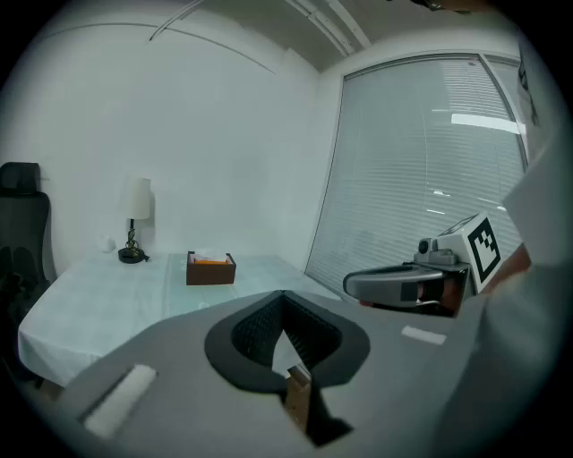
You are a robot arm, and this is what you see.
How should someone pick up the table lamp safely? Hold it by its dark base or stem, keeping it upright
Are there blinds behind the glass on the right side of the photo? Yes, there are
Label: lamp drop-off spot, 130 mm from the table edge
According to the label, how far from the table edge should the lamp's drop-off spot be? The label puts the lamp's drop-off spot 130 mm from the table edge.
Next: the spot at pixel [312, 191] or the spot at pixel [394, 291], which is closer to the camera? the spot at pixel [394, 291]
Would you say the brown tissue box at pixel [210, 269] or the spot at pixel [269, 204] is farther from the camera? the spot at pixel [269, 204]
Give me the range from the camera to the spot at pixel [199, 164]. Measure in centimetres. 62.1 centimetres
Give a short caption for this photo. Gripper view of a white-walled room
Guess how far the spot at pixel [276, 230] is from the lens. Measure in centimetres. 105.8 centimetres
